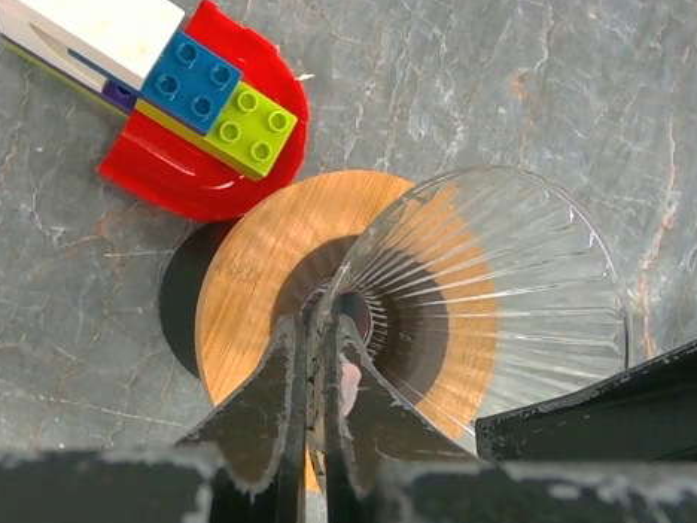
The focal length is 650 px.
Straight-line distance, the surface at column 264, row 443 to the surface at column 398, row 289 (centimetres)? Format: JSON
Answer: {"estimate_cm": 13.1}
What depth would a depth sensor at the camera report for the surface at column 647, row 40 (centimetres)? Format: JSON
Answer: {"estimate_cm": 44.3}
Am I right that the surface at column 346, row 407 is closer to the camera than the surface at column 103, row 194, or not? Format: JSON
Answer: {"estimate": true}
